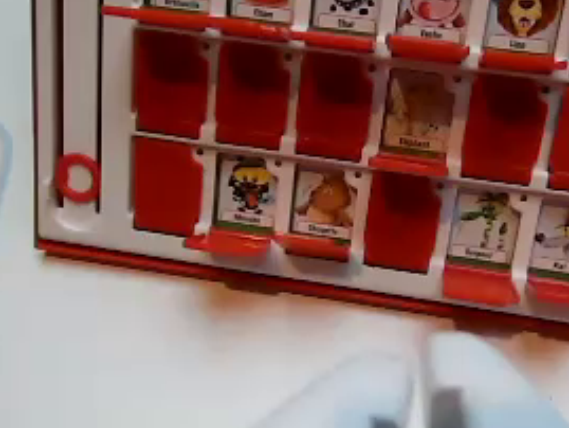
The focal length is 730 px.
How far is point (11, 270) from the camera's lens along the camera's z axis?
1.041ft

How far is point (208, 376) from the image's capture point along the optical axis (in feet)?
0.93

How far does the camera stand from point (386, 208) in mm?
281

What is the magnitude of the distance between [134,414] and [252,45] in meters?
0.14

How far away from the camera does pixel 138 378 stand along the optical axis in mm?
284

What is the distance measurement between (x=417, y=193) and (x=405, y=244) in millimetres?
21

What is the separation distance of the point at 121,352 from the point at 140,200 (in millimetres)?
61

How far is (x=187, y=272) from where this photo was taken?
1.006 ft

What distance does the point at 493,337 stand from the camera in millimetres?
282

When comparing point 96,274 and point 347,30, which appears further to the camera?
point 96,274

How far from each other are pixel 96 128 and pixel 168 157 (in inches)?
1.23

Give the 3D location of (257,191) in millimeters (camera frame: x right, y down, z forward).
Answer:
(-11, -9, 296)

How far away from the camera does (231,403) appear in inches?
10.82

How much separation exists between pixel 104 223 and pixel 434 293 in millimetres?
136

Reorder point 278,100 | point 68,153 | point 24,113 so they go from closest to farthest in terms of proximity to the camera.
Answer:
point 278,100, point 68,153, point 24,113

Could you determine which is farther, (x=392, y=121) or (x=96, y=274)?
(x=96, y=274)

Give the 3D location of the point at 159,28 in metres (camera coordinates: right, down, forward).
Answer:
(-0.045, -0.068, 0.283)

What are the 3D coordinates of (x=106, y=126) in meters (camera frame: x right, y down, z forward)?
(-0.068, -0.033, 0.295)

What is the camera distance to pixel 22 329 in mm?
300

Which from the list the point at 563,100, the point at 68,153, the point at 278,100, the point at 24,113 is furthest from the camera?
the point at 24,113

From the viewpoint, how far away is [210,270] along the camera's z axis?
0.30 m

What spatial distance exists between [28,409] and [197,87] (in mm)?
137
